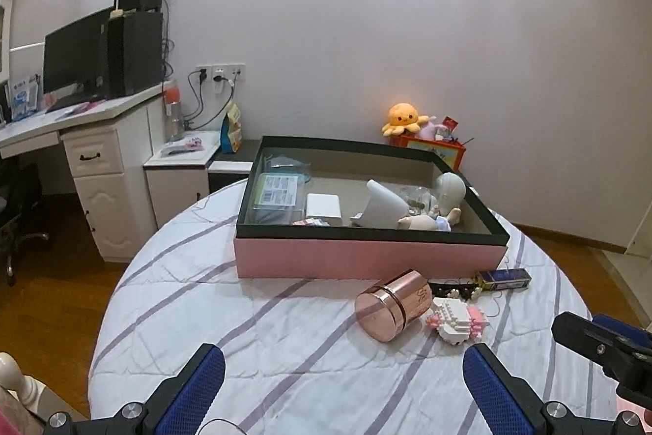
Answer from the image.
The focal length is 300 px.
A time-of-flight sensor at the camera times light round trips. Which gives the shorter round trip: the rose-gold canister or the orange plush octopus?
The rose-gold canister
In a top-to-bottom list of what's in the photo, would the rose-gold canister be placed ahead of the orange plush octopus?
No
